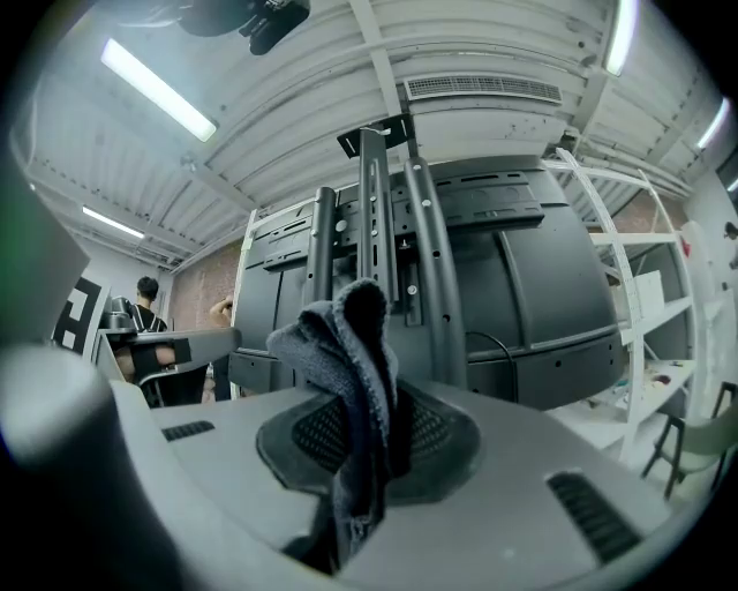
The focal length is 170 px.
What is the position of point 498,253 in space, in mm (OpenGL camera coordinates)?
(269, 81, -323)

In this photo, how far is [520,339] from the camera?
264 mm

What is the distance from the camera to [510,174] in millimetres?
266

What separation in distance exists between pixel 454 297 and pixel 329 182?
7.298 ft

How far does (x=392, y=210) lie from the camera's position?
13.29 inches

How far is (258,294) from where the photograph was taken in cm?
54.9

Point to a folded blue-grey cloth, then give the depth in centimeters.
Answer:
(347,348), 7.1 centimeters

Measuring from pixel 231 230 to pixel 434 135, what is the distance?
9.229 ft

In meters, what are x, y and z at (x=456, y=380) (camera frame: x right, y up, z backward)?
(0.102, -0.110, -0.189)

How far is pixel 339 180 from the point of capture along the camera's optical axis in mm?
1867

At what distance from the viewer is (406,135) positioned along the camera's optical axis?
1.603 ft

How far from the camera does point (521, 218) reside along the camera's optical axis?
247mm

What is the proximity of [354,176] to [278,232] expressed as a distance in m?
1.79

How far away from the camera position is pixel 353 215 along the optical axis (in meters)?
0.37

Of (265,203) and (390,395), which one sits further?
(265,203)

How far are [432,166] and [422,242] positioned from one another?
424 mm

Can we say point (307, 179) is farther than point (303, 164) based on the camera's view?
Yes

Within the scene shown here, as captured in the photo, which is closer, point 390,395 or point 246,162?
point 390,395
